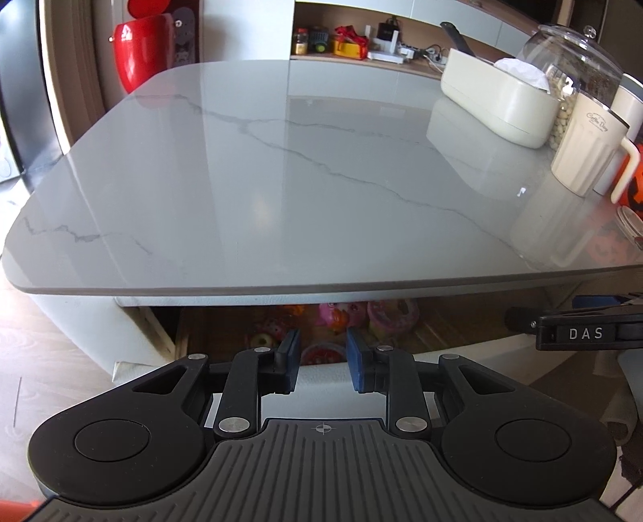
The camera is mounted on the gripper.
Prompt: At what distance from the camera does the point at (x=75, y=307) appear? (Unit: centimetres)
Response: 14.3 cm

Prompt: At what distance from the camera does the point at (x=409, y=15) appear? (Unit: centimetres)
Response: 105.6 cm

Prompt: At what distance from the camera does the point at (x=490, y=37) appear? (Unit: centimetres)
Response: 111.5 cm

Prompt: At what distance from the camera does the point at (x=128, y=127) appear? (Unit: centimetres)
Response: 26.9 cm

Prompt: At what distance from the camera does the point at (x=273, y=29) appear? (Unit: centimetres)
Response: 106.7 cm

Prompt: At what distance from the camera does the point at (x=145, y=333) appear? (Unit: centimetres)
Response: 18.2 cm

